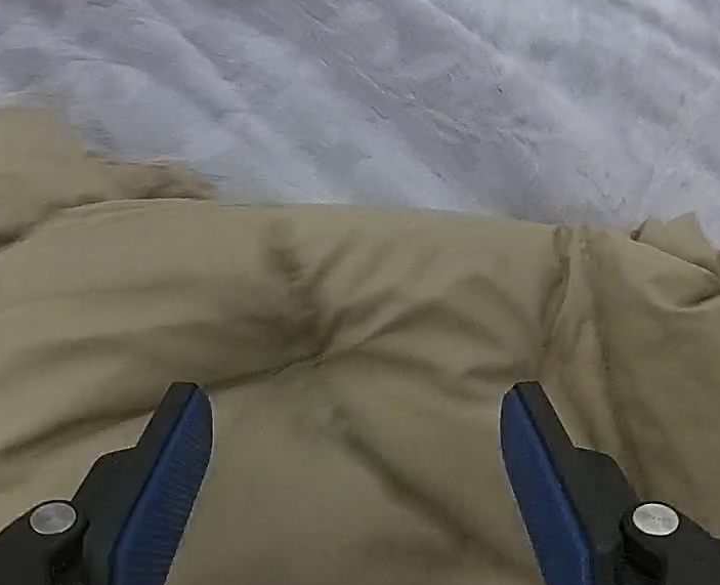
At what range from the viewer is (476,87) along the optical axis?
322mm

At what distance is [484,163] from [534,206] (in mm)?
33

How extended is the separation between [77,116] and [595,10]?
32.6 cm

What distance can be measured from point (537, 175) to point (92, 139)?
222mm

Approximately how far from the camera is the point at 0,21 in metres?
0.298

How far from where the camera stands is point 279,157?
0.294 meters

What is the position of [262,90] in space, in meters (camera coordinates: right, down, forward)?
(-0.049, -0.102, 0.307)

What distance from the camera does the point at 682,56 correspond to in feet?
1.194

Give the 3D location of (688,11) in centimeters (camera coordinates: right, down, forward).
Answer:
(24.4, -20.0, 38.6)

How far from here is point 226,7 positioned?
1.062 feet

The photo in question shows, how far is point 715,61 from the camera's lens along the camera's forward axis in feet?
1.211

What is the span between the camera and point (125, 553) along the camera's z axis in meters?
0.075

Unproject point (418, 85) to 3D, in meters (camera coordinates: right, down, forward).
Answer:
(0.031, -0.108, 0.318)

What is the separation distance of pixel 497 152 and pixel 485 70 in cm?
5.3

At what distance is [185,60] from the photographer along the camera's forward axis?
0.306 m

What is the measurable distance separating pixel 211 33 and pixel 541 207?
197 millimetres

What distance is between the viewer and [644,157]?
1.060ft
